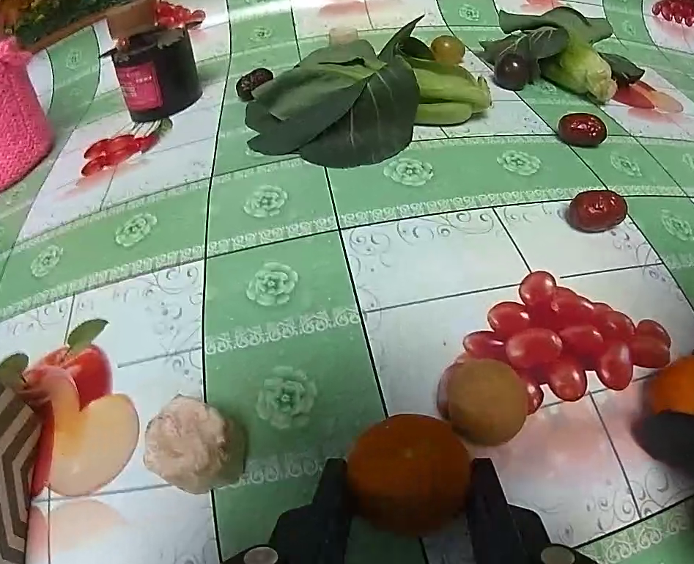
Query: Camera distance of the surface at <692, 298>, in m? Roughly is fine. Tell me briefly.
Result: Depth: 0.15 metres.
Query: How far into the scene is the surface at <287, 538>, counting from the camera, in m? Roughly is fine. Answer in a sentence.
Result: The surface at <287, 538> sits about 0.08 metres away.
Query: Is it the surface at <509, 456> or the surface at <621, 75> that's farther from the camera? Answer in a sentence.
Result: That's the surface at <621, 75>.
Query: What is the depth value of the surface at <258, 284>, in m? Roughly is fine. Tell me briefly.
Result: Estimated at 0.17 metres.
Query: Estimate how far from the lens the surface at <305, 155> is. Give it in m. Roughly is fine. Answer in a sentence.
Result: The surface at <305, 155> sits about 0.23 metres away.
